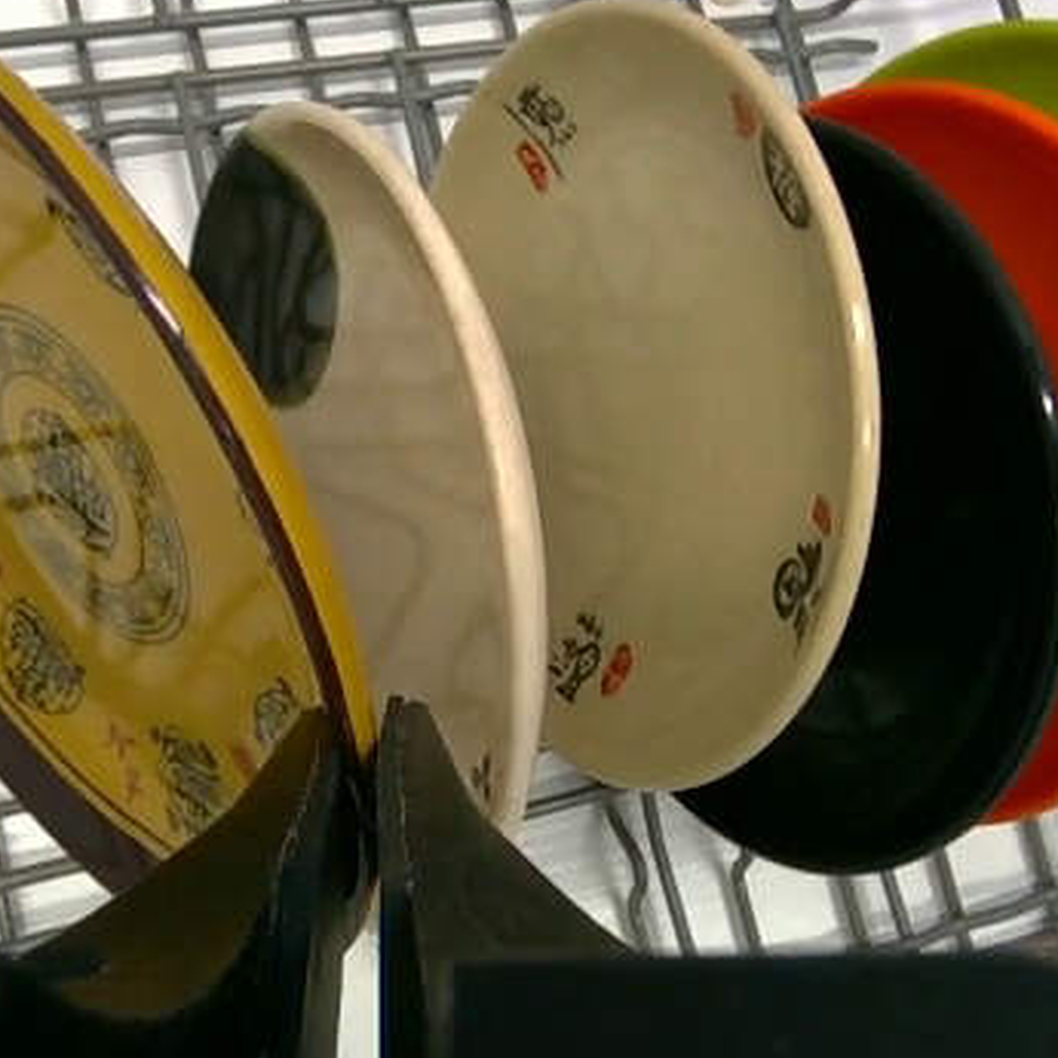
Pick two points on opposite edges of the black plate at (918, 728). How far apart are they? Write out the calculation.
Physical size ≈ 11.8 cm
Edge pixels: (843, 873), (969, 226)
Size in pixels = sqrt((969 - 843)^2 + (873 - 226)^2) = 659 px
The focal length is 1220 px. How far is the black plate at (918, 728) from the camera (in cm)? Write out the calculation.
Distance from the camera = focal length * physical size / size in pixels = 1220 * 11.8 / 659 = 21.8 cm
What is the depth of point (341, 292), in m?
0.220
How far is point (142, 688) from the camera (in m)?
0.194
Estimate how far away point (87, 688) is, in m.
0.205
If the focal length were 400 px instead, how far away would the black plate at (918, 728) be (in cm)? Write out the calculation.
Distance from the camera = focal length * physical size / size in pixels = 400 * 11.8 / 659 = 7.2 cm
